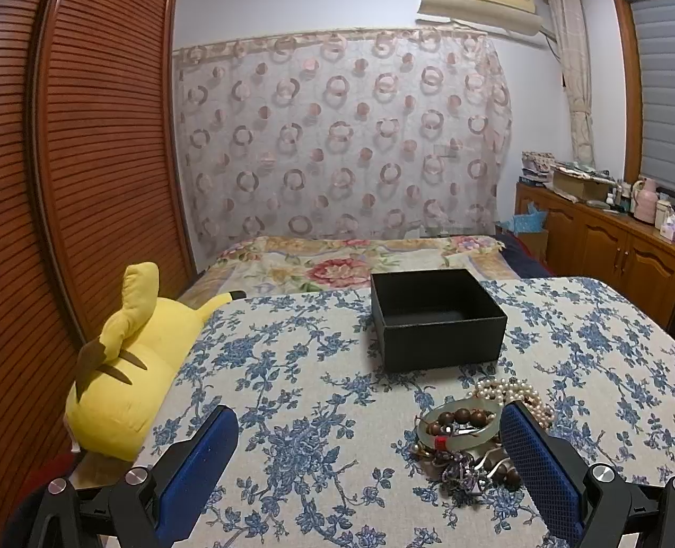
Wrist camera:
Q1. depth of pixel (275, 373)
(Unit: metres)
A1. 0.333

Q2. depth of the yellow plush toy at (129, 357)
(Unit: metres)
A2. 0.516

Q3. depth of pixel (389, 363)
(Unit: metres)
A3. 0.309

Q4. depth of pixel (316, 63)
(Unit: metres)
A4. 1.842

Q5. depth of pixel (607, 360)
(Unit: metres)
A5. 0.279

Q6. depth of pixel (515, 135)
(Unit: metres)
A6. 1.987

